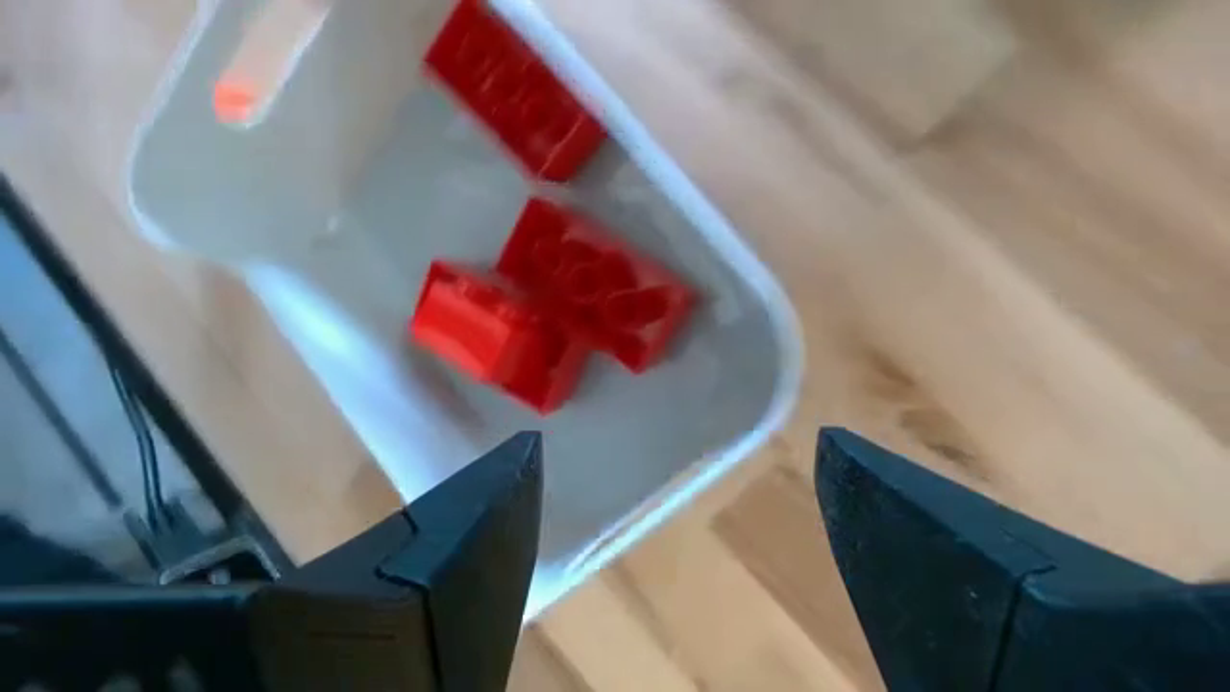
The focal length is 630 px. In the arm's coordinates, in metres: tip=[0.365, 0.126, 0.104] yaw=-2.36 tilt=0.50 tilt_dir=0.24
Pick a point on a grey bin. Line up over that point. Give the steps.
Grey bin: pixel (671, 443)
Where the gripper would land: (796, 372)
Error right in the picture ~ -0.042 m
Error up in the picture ~ -0.028 m
Picture right, in the arm's axes = (cos(yaw), sin(yaw)) = (cos(-2.36), sin(-2.36)) = (-0.710, -0.704)
Picture up, in the arm's axes = (-sin(yaw), cos(yaw)) = (0.704, -0.710)
Move = error right * picture right + error up * picture up = -0.042 * (-0.710, -0.704) + (-0.028) * (0.704, -0.710) = (0.010, 0.049) m
Goal = tip + move = (0.365, 0.126) + (0.010, 0.049) = (0.375, 0.175) m
Length of the move = sqrt(0.010**2 + 0.049**2) = 0.050 m
Already lined up (within 0.02 m)? 0.050 >= 0.02, so no
